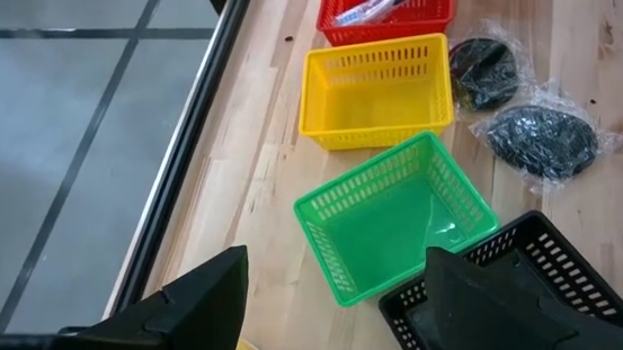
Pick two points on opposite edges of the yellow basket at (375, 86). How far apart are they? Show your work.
Actual size ≈ 11.6 cm
Edge pixels: (368, 42), (379, 145)
Size in the image = sqrt((379 - 368)^2 + (145 - 42)^2) = 104 px
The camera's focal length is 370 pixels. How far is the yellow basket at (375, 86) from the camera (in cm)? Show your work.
Distance = focal length * actual size / size in the image = 370 * 11.6 / 104 = 41.3 cm
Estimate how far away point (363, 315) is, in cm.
35.6
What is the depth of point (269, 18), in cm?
53.5
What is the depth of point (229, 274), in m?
0.088
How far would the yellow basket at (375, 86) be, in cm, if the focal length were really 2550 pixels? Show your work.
Distance = focal length * actual size / size in the image = 2550 * 11.6 / 104 = 284.4 cm
